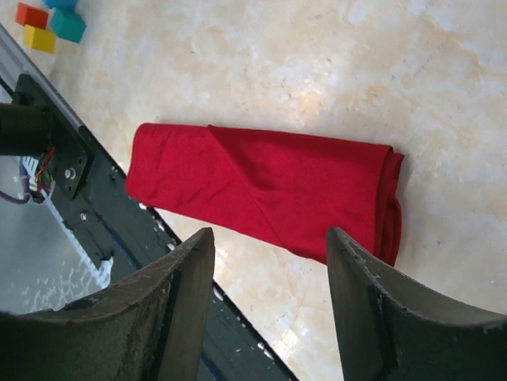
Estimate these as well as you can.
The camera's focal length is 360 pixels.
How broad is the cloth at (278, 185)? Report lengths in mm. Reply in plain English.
In reality, the cloth at (278, 185) is 81 mm wide.
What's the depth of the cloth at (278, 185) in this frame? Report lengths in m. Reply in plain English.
Along the camera's viewing axis, the cloth at (278, 185) is 0.256 m out.
